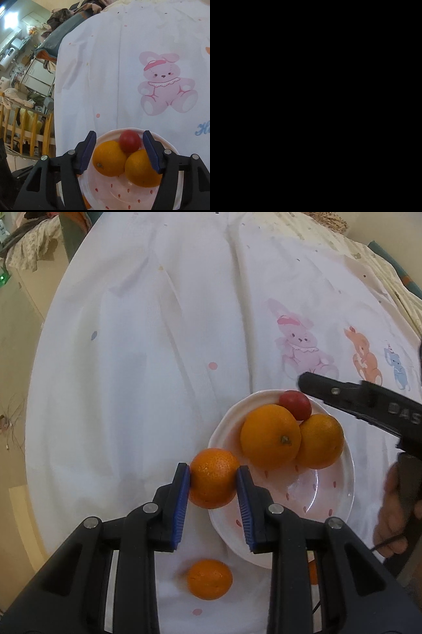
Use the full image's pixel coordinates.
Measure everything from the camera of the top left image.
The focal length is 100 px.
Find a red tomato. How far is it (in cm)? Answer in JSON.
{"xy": [129, 143], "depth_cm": 13.3}
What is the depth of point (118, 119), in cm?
19.3
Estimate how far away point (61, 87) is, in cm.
29.3
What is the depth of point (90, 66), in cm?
28.9
